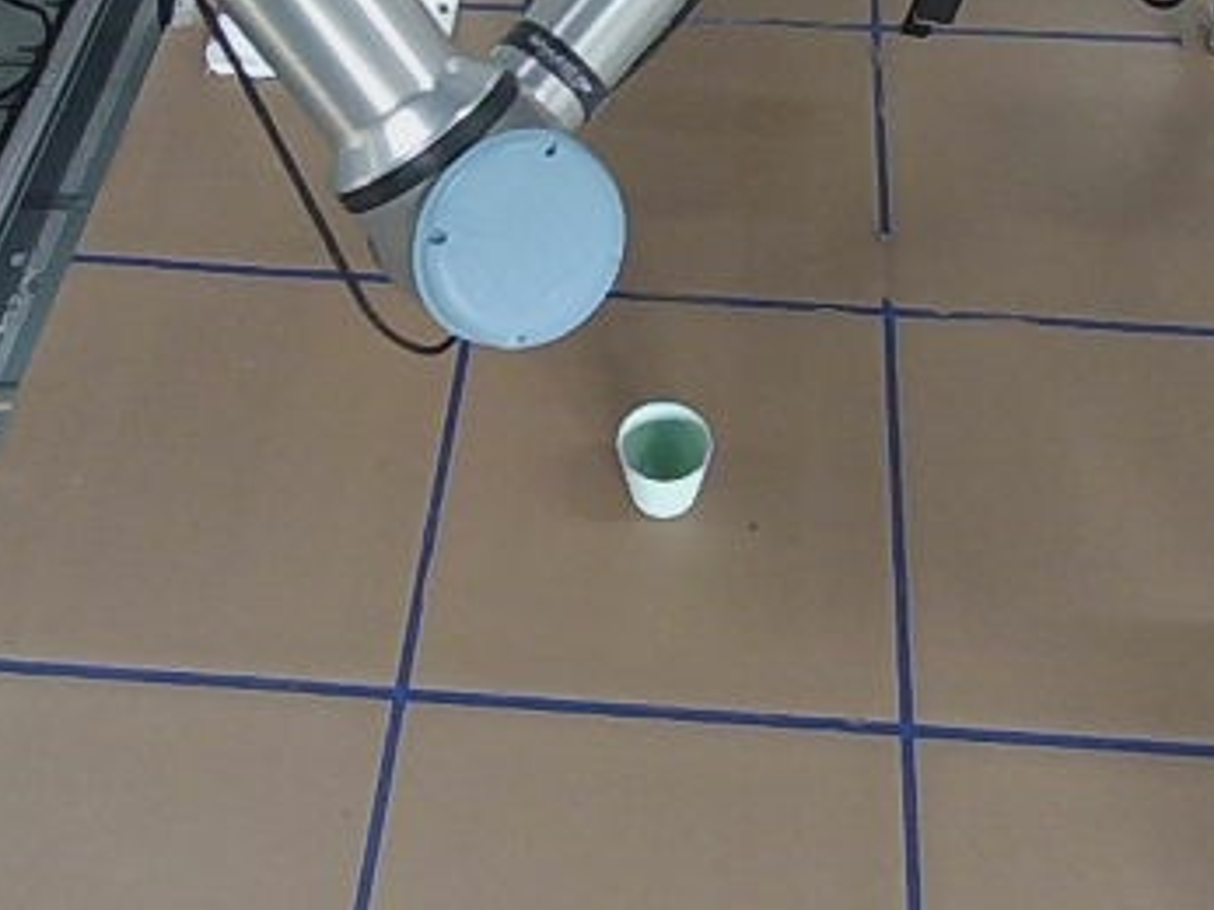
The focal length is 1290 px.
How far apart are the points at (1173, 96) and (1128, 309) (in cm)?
30.6
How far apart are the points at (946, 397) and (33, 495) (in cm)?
81.3
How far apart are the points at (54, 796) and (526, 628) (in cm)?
37.5
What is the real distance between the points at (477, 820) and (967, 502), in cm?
48.4
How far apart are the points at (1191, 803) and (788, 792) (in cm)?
30.4
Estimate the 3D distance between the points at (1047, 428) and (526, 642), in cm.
50.0
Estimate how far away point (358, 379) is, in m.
1.191
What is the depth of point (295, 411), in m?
1.174
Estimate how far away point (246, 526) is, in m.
1.108
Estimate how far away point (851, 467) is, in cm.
114.4
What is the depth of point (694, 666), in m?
1.035
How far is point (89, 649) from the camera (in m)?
1.042
